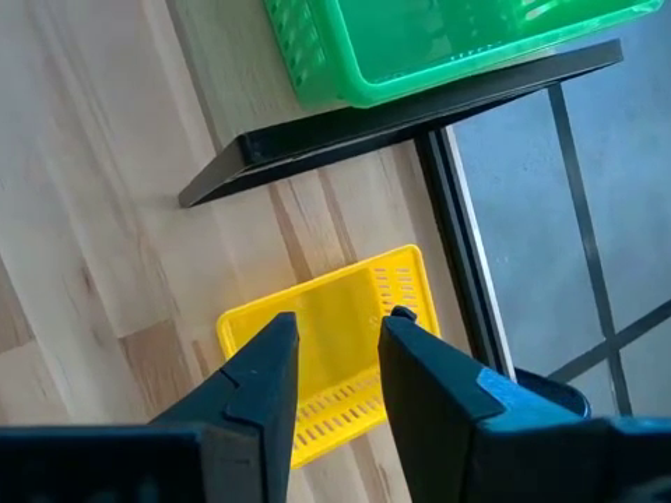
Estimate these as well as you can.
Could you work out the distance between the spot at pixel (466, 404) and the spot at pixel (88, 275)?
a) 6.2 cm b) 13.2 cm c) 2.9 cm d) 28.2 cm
d) 28.2 cm
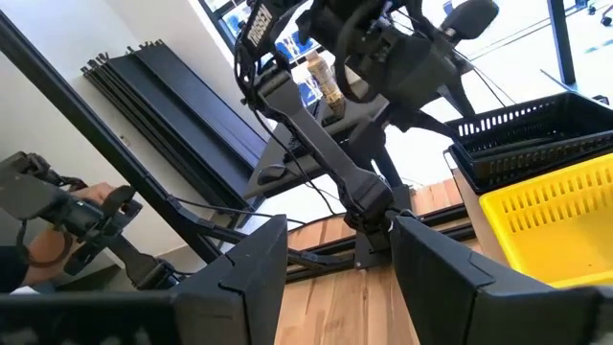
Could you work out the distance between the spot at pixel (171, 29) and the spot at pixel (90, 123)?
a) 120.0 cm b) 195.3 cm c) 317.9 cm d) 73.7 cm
c) 317.9 cm
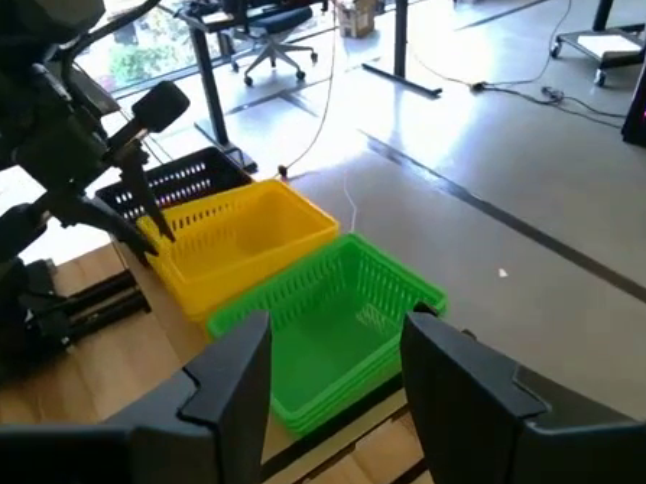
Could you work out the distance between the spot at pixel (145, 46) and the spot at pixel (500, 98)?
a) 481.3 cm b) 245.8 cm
b) 245.8 cm
